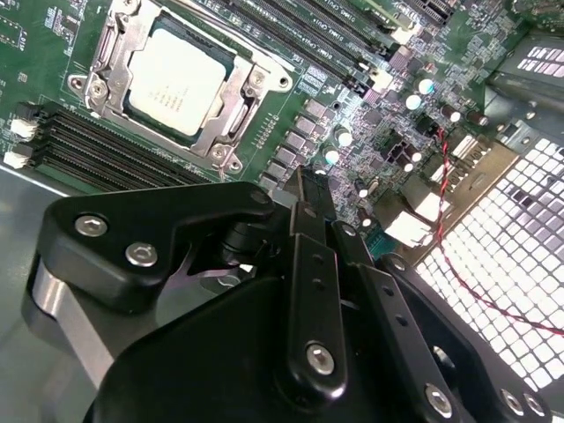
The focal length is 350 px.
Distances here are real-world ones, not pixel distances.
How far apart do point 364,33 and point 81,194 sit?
7.35 inches

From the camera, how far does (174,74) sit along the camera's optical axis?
175 millimetres

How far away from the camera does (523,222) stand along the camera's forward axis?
15.6 cm

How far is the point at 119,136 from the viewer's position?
0.198 m

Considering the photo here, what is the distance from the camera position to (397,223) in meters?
0.199

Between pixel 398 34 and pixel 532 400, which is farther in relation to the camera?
pixel 398 34

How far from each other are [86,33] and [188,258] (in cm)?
14.2

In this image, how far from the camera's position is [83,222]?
0.074 meters

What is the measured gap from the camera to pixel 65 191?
20.9 centimetres

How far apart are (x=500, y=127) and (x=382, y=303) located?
0.524 ft

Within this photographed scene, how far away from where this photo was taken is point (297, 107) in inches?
7.59

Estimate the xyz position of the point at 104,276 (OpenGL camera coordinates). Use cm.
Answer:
(-3.5, -1.3, -6.8)

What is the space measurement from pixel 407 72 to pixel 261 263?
137 millimetres

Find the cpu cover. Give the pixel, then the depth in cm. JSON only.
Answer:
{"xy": [231, 113], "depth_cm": 18.7}

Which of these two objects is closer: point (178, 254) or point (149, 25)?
point (178, 254)

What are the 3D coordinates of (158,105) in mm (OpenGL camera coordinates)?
(-64, 54, -182)

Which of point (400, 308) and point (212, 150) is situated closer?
point (400, 308)

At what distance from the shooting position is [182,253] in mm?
97
